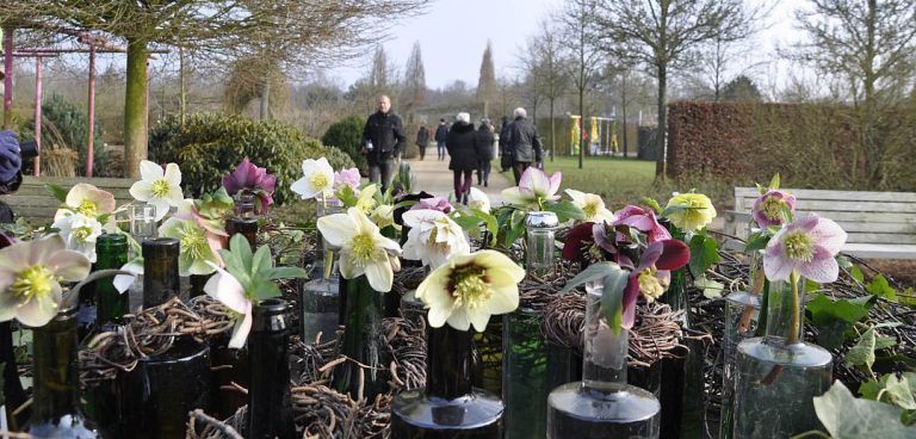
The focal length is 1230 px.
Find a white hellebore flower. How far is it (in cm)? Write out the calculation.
Pixel: (471, 290)
Endpoints: (426, 304), (524, 272)
Size in the image = sqrt((524 - 426)^2 + (304 - 272)^2) = 103 px
True size: about 8.4 cm
Distance from the camera = focal length * true size / size in the image = 1230 * 8.4 / 103 = 100.3 cm
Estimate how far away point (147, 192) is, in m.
1.460
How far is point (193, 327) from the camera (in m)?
1.126
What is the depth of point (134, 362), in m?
1.109
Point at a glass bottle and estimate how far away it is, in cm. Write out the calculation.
Pixel: (361, 342)
Endpoints: (361, 276), (363, 396)
Size in the image = sqrt((363 - 361)^2 + (396 - 276)^2) = 120 px
True size: about 11.9 cm
Distance from the camera = focal length * true size / size in the image = 1230 * 11.9 / 120 = 122.0 cm
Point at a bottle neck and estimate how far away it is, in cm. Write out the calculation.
Pixel: (55, 370)
Endpoints: (53, 420), (61, 311)
Size in the image = sqrt((61 - 53)^2 + (420 - 311)^2) = 109 px
True size: about 8.4 cm
Distance from the camera = focal length * true size / size in the image = 1230 * 8.4 / 109 = 94.8 cm
